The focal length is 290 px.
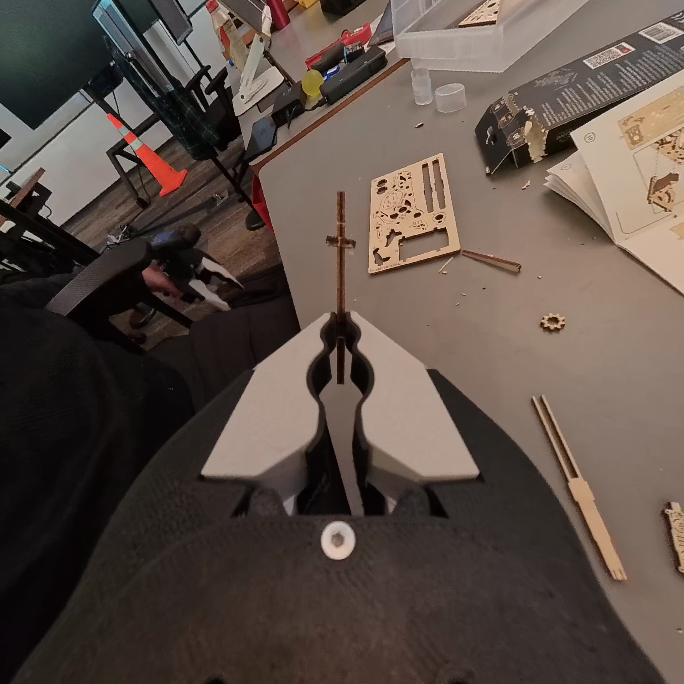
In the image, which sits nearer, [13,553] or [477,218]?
[13,553]

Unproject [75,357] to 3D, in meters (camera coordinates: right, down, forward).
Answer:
(-0.230, 0.013, 0.248)

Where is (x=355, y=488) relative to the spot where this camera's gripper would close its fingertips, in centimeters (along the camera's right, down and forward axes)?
(0.9, 12.1, 5.6)

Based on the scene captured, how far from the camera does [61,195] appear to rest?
3.919 m

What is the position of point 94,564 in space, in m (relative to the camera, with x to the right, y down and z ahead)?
(-0.043, 0.038, 0.050)

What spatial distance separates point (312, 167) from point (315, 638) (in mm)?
552

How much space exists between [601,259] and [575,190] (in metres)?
0.061

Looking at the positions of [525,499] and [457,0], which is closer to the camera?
[525,499]

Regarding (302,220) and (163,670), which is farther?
(302,220)

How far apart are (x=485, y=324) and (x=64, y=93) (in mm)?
4097

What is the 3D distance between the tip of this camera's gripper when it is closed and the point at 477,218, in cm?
21.2

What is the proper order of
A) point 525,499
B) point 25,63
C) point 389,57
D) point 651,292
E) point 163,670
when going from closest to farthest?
point 163,670 < point 525,499 < point 651,292 < point 389,57 < point 25,63

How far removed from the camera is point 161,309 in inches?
31.28

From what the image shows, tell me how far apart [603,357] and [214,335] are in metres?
0.388

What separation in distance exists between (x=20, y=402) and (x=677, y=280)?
17.44 inches

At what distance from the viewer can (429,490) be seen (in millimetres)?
62

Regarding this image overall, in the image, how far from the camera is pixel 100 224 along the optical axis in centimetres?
358.2

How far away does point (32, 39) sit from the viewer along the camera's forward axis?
2.268 meters

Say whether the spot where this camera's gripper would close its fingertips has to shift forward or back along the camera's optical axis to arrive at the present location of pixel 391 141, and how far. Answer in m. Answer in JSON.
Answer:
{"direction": "forward", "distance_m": 0.260}

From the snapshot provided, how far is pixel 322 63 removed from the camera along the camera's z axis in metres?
0.640

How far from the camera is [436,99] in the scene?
0.388 m

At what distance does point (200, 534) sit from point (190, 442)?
0.026 meters

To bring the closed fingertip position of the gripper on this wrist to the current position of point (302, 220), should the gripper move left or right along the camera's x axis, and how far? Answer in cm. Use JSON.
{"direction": "left", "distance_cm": 5.7}

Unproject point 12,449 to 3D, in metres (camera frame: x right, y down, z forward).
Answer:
(-0.207, 0.067, 0.180)

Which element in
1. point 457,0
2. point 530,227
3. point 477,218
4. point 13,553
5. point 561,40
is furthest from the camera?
point 457,0

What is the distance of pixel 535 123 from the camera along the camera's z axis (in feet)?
0.878

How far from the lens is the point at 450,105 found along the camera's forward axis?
1.241 feet
